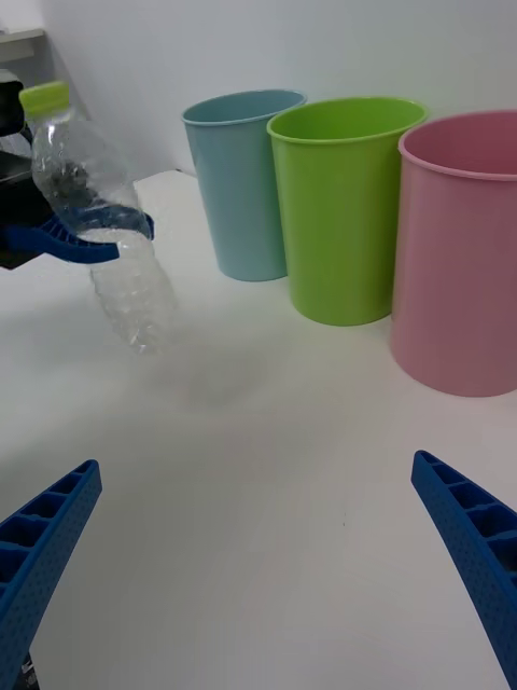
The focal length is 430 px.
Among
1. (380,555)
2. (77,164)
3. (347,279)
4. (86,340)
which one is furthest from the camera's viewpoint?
(86,340)

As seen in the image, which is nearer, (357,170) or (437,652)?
(437,652)

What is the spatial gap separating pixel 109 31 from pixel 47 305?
69.9 cm

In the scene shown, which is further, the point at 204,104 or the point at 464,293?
the point at 204,104

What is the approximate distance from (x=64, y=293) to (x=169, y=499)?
428 mm

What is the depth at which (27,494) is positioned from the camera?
1.268 feet

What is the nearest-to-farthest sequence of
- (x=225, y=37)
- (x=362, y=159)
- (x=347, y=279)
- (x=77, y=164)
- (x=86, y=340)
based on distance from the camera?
(x=77, y=164) → (x=362, y=159) → (x=347, y=279) → (x=86, y=340) → (x=225, y=37)

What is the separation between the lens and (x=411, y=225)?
0.350 m

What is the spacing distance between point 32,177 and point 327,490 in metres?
0.321

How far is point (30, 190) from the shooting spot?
0.951 ft

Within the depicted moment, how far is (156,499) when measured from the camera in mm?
371

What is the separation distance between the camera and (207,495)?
0.368 meters

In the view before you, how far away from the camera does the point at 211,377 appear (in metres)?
0.479

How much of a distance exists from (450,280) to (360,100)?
283 mm

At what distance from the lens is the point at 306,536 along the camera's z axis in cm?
33.0

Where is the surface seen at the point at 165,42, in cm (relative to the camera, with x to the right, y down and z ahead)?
(-16.8, -57.9, 79.2)

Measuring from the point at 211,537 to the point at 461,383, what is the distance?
0.266 meters

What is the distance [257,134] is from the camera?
0.474 m

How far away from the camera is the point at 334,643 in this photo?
0.273 meters

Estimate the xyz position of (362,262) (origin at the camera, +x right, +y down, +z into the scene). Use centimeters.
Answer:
(11.7, -9.2, 45.7)

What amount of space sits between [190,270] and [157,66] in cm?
49.8

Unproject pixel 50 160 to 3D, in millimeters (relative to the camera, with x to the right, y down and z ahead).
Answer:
(-124, -114, 254)

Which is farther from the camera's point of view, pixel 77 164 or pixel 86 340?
pixel 86 340
